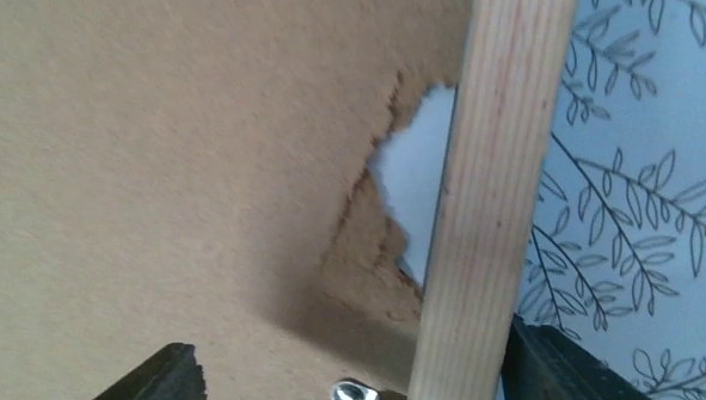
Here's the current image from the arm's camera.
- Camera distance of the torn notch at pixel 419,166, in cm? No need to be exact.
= 10
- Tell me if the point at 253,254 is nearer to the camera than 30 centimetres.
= yes
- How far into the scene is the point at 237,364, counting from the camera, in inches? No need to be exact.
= 5
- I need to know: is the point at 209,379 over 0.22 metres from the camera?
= no
